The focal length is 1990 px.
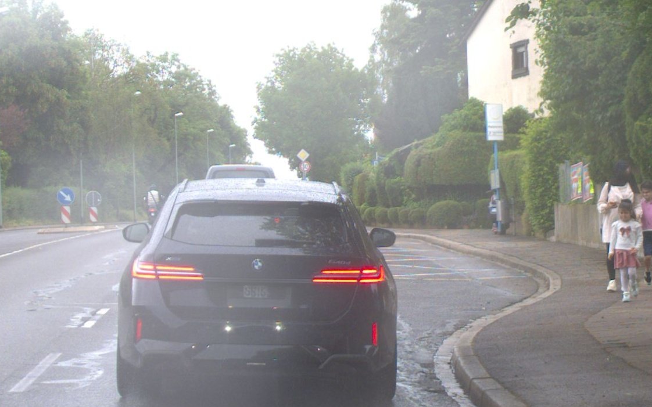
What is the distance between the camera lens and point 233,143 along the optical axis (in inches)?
482

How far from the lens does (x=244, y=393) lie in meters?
12.3

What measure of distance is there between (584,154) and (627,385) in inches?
1233

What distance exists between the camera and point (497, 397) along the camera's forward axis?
44.5ft

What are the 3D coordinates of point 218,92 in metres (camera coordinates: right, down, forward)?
(-0.66, -0.68, 12.30)

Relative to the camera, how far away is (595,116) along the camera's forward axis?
38.4m

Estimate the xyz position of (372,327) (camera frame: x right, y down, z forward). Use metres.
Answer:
(0.29, 0.76, 12.31)

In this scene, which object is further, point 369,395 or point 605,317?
point 605,317

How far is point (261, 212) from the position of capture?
1257cm

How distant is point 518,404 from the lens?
491 inches

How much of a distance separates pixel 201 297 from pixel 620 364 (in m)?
4.09

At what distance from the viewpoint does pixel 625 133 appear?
108 ft

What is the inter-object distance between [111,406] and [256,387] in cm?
90

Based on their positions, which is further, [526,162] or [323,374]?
[526,162]

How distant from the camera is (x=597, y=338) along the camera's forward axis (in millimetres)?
17618

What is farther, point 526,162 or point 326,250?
point 526,162

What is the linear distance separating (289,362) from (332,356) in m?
0.27

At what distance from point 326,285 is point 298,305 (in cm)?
22

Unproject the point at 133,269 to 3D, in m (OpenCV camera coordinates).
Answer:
(-1.19, 0.40, 12.30)

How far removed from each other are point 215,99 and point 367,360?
186cm

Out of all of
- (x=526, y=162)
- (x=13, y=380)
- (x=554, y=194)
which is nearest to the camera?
(x=13, y=380)

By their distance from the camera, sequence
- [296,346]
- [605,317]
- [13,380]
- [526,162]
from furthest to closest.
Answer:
[526,162] → [605,317] → [13,380] → [296,346]

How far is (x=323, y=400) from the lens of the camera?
12243mm
